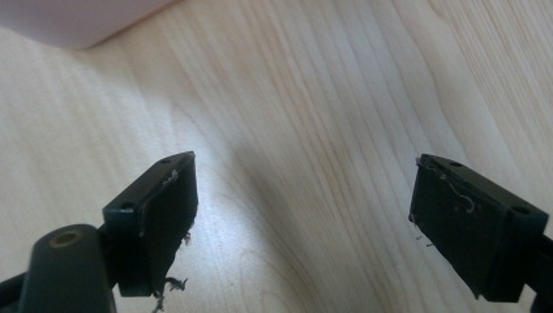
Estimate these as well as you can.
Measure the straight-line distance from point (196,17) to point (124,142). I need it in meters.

0.067 meters.

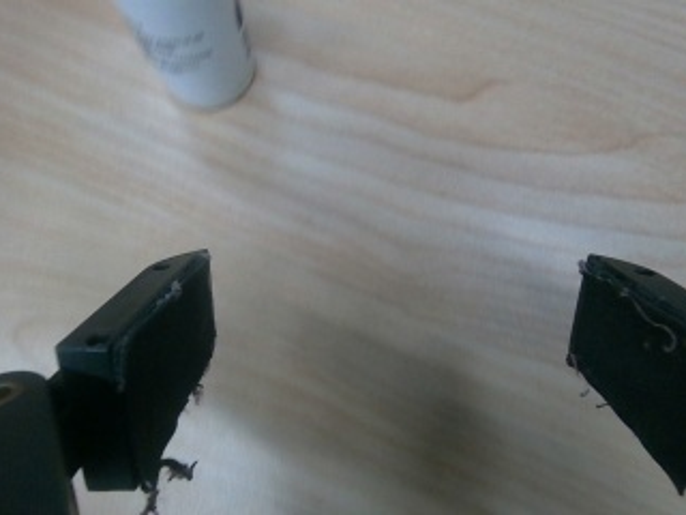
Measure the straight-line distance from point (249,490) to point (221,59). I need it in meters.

0.119 meters.

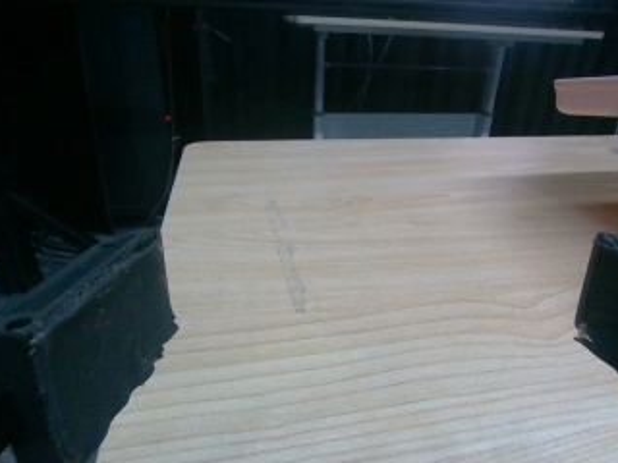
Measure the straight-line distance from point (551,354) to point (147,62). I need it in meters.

1.439 meters.

